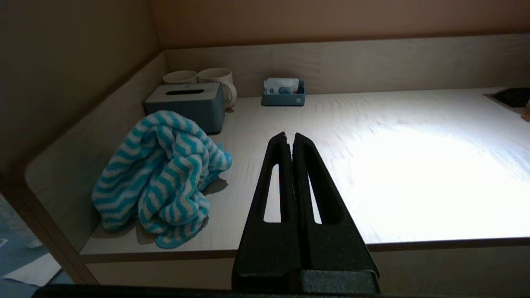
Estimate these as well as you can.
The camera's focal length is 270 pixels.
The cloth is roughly 14.4 cm across.
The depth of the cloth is 37.4 cm.
